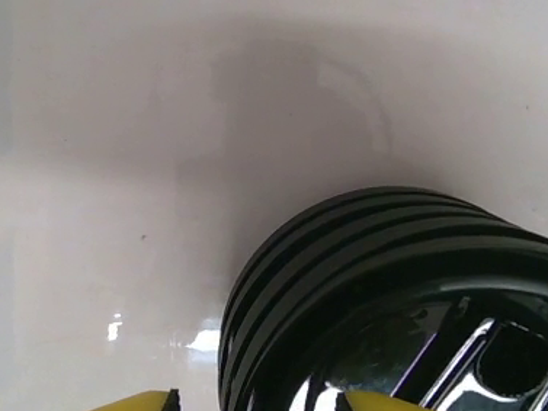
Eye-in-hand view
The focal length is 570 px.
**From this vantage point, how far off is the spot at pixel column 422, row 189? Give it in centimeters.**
16.2 centimeters.

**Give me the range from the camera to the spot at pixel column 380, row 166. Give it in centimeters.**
16.3 centimeters.

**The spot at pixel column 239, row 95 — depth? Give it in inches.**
6.2 inches.

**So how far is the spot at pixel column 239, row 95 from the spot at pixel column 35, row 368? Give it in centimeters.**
10.5 centimeters.

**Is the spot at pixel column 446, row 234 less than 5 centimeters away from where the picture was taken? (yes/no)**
No.

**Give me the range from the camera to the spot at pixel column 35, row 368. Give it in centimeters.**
17.3 centimeters.

